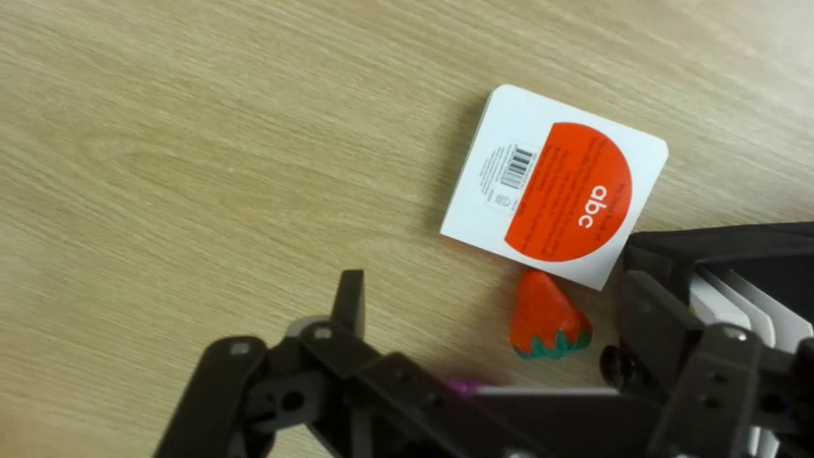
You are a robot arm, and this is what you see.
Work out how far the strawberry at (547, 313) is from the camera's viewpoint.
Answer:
25.1 centimetres.
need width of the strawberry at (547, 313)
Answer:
4.2 centimetres.
